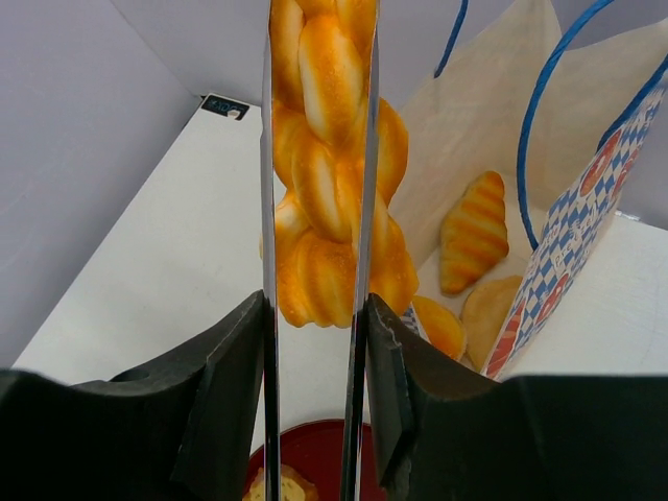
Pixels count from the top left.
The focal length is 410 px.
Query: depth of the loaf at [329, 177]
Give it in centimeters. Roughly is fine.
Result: approx. 15 cm
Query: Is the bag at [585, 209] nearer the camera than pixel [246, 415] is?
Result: no
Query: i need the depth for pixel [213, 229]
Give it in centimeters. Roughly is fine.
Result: approx. 66 cm
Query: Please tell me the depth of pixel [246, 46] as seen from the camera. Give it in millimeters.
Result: approx. 588 mm
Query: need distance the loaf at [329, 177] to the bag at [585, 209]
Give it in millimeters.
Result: approx. 213 mm
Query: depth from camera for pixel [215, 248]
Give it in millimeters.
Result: approx. 643 mm
